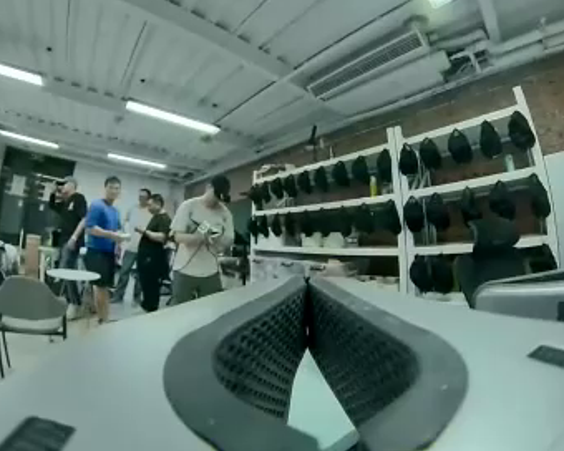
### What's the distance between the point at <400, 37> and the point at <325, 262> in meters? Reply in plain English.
The point at <325, 262> lies at a distance from the point at <400, 37> of about 2.24 meters.

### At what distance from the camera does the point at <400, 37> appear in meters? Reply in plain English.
From the viewpoint of this photo, the point at <400, 37> is 1.58 meters away.

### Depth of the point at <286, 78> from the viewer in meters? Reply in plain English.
The distance between the lens and the point at <286, 78> is 2.32 meters.

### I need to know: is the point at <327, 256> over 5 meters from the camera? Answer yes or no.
no

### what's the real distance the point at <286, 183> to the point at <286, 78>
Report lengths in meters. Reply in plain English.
The Euclidean distance from the point at <286, 183> to the point at <286, 78> measures 1.19 meters.

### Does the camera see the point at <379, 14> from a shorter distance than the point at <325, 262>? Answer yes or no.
yes

